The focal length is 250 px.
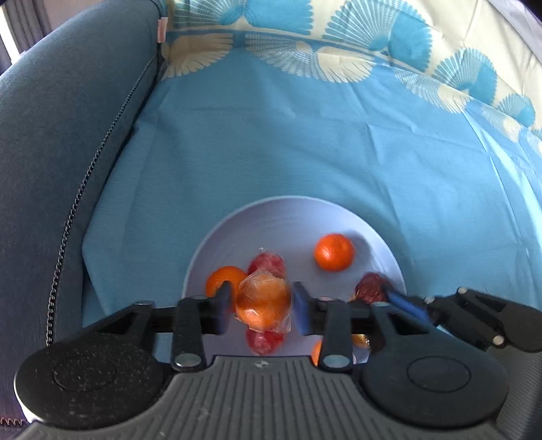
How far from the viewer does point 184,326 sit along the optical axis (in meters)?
0.076

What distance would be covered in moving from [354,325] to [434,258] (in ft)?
0.742

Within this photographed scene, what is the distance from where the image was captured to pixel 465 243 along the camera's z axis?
259 millimetres

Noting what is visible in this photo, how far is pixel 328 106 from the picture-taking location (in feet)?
1.124

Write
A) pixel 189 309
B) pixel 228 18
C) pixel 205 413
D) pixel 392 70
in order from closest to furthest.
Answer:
pixel 205 413 < pixel 189 309 < pixel 228 18 < pixel 392 70

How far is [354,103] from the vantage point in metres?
0.354

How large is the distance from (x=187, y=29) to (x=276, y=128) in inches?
11.84

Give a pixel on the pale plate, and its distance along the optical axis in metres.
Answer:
(297, 217), 0.233 metres

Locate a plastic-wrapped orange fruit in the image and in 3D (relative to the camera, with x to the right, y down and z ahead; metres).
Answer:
(265, 303), at (0.001, 0.043, 0.135)

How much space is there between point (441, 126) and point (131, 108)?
1.737 feet

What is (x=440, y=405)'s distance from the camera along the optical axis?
3.5 cm

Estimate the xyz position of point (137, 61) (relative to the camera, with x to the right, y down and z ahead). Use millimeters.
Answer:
(-191, -247, 285)

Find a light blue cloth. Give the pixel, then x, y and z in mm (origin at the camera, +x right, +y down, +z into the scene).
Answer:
(304, 145), at (51, -99, 300)

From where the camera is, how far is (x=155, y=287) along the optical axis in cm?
20.2

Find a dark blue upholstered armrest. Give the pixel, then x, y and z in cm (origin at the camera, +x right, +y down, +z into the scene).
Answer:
(61, 135), at (-19.1, -8.5, 16.9)

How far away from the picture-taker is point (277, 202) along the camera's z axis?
0.754 ft

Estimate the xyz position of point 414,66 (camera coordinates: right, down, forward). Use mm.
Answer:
(345, -364, 414)

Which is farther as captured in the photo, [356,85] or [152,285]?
[356,85]

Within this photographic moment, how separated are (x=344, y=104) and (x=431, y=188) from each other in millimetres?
185

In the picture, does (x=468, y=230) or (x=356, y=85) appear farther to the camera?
(x=356, y=85)

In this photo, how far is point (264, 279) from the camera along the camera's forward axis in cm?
14.3
